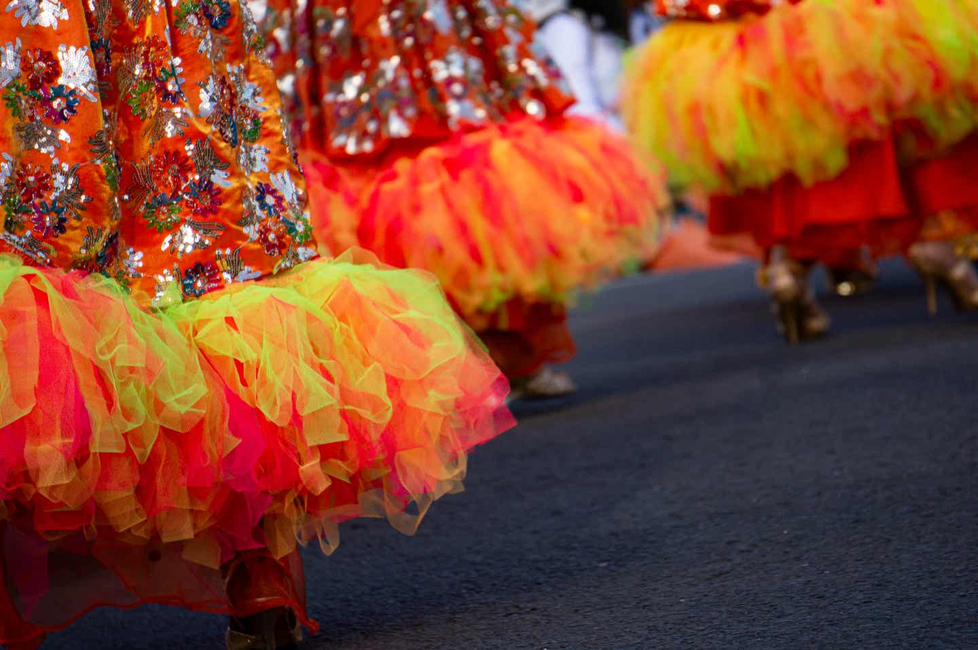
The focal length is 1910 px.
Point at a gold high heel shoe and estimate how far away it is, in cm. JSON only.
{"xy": [793, 299], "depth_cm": 440.0}
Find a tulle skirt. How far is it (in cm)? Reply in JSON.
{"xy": [496, 212], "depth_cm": 368.0}
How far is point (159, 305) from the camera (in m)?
2.704
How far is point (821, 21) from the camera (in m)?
3.999
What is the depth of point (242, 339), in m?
2.638
